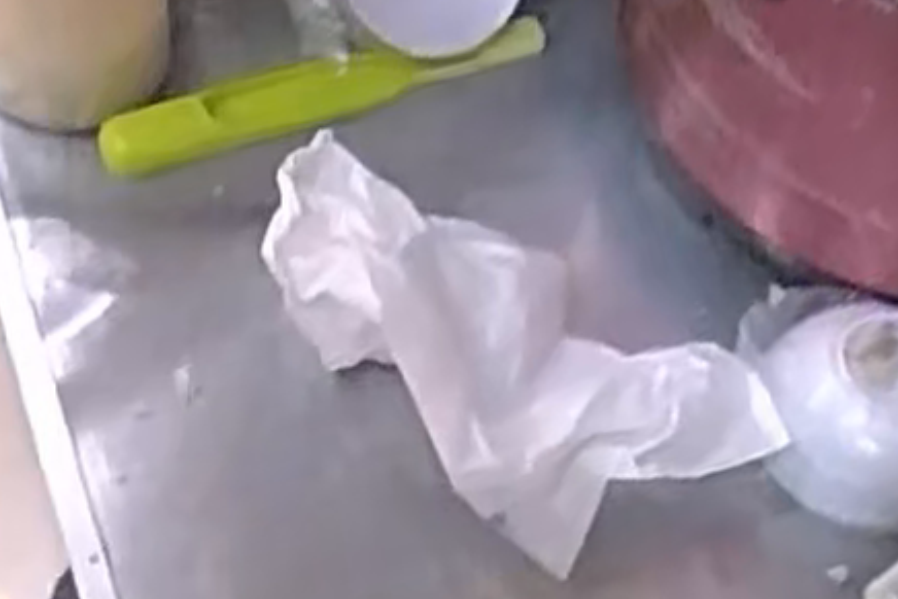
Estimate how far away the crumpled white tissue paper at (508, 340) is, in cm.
57.8
